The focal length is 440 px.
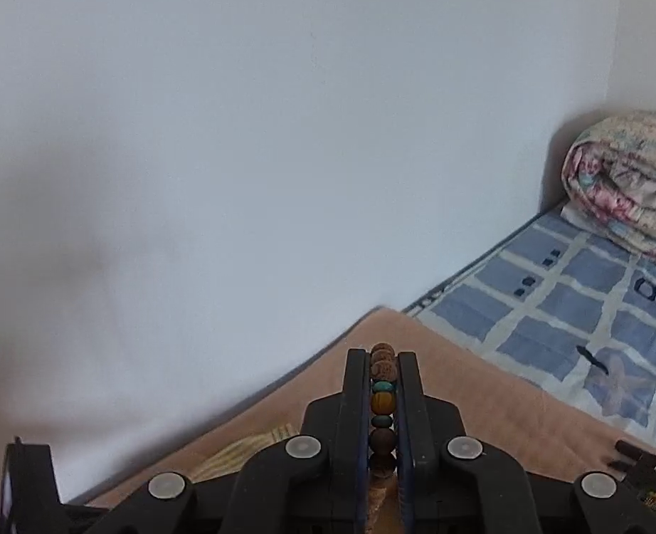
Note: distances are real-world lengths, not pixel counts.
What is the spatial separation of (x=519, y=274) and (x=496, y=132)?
301 mm

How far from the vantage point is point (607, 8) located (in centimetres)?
92.9

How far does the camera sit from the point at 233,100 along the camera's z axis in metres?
0.37

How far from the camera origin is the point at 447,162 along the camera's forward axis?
2.177 ft

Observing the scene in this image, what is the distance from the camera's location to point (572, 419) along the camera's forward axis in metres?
0.50

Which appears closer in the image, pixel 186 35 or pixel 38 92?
pixel 38 92

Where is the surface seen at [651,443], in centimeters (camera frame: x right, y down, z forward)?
(45.5, 26.5, 46.4)

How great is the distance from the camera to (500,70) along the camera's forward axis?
656mm

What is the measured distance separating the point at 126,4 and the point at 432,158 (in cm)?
48.3

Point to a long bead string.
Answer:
(382,396)

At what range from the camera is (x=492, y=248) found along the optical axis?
93.3cm

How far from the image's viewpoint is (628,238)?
89.8cm

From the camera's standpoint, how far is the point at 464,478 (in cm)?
7.3

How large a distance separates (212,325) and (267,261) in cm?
9.5

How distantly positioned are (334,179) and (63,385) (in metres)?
0.38

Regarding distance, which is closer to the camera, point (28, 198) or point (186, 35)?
point (28, 198)

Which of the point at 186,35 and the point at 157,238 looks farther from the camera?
the point at 157,238

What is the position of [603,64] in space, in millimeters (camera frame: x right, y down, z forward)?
(848, -630, 1055)
